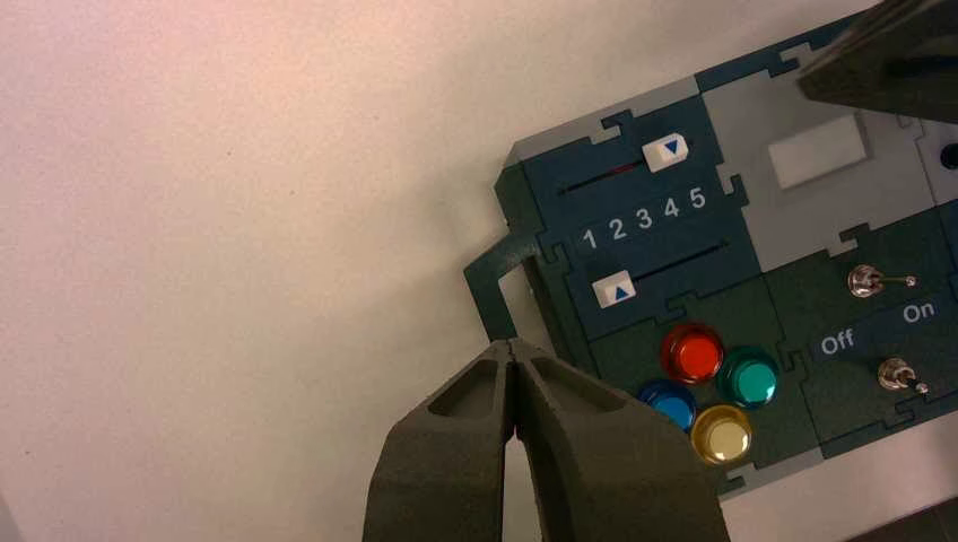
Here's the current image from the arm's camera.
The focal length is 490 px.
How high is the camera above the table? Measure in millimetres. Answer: 337
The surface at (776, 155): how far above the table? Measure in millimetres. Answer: 85
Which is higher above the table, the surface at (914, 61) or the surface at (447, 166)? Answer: surface at (914, 61)
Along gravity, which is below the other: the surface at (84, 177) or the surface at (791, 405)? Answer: surface at (84, 177)
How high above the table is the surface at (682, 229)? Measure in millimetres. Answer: 86
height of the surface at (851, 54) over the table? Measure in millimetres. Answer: 156
